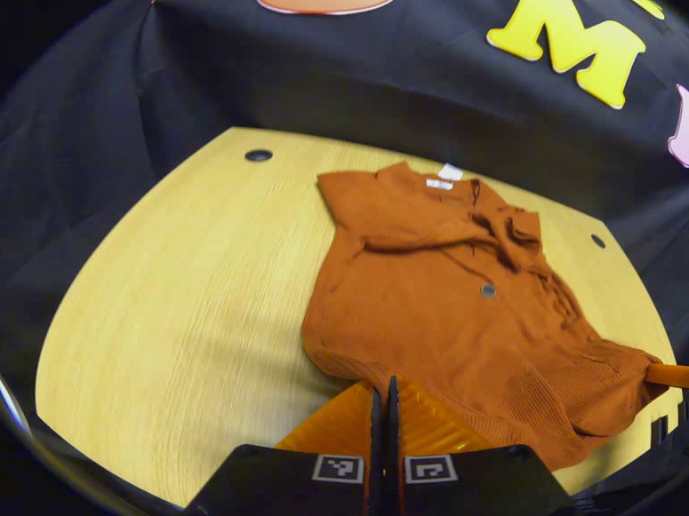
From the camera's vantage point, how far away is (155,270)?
0.909 ft

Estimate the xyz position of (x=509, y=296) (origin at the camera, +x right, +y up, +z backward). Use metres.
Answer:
(0.204, -0.054, -0.308)

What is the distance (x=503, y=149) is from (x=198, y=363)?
59.2cm

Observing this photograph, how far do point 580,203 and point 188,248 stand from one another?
77.7cm

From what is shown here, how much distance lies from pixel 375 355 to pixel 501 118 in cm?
47.1

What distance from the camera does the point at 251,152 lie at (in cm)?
48.1

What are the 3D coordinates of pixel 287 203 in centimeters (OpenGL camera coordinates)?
(-8.1, 8.5, -38.6)

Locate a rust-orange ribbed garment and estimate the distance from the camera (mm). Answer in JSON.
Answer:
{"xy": [446, 295], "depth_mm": 304}

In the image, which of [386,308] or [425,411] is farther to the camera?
[386,308]

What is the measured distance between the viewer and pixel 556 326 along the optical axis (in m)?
0.282

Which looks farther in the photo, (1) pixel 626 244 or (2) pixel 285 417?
(1) pixel 626 244

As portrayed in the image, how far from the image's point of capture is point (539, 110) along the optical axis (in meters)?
0.341

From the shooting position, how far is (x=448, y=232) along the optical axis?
34.0cm

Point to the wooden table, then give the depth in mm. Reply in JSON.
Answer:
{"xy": [180, 313], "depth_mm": 249}

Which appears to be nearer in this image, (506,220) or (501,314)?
(501,314)

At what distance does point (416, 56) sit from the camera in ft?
1.093

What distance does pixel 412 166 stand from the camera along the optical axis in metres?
0.521

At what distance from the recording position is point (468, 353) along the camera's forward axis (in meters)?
0.251

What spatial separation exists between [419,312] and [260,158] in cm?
39.7
